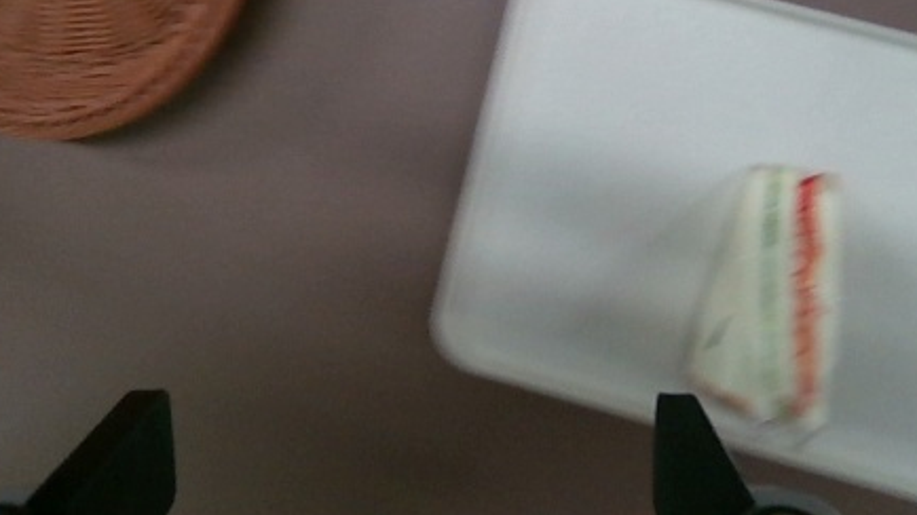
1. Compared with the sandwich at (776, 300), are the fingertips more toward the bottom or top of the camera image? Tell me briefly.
The fingertips are closer to the bottom edge than the sandwich at (776, 300).
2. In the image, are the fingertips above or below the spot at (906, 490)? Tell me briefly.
The fingertips appear above the spot at (906, 490) in the image.
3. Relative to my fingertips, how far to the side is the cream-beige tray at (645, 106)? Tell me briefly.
From here, 0.110 m to the right.
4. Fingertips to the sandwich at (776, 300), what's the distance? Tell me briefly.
Close to 0.342 m.
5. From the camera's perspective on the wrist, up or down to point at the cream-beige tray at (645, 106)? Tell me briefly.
Up, in the camera frame.
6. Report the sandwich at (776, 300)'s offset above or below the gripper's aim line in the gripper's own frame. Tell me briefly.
It's 0.085 m down.
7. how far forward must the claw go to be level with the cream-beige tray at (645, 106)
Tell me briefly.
Around 0.323 m forward.
